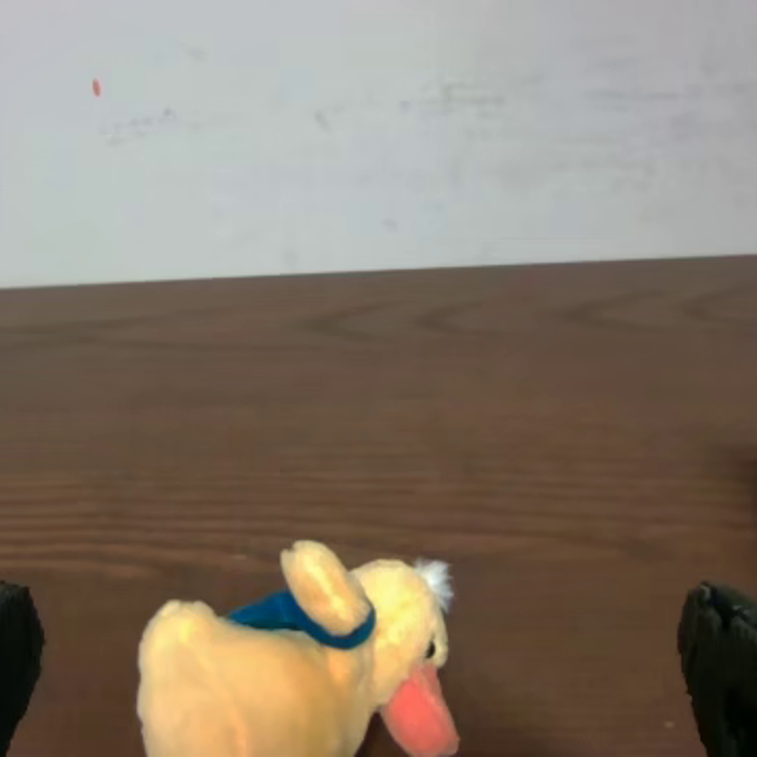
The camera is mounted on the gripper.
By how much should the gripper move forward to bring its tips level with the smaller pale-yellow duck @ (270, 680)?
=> 7.6 cm
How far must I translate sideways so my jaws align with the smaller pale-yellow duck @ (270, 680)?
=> Left: 2.4 cm
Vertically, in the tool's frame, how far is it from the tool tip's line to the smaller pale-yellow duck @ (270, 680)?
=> Down: 10.2 cm
